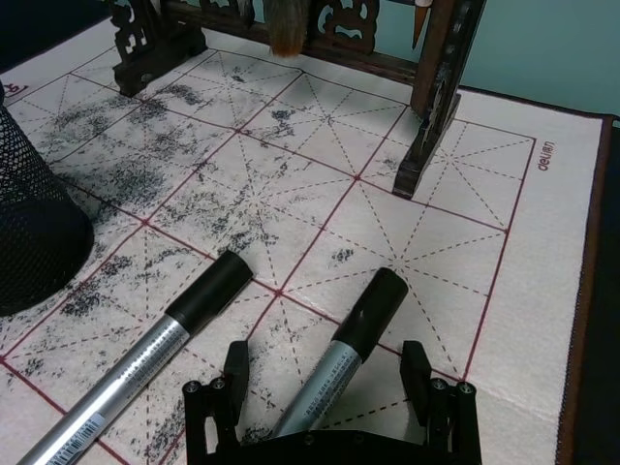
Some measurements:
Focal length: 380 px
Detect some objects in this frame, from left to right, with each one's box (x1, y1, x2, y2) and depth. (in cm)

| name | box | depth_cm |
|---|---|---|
| black mesh pen holder | [0, 94, 93, 316] | 18.9 |
| white calligraphy mat | [0, 29, 608, 465] | 26.0 |
| silver black marker | [17, 252, 253, 465] | 18.6 |
| dark wooden brush rack | [108, 0, 484, 198] | 31.9 |
| silver black marker | [271, 268, 408, 437] | 17.0 |

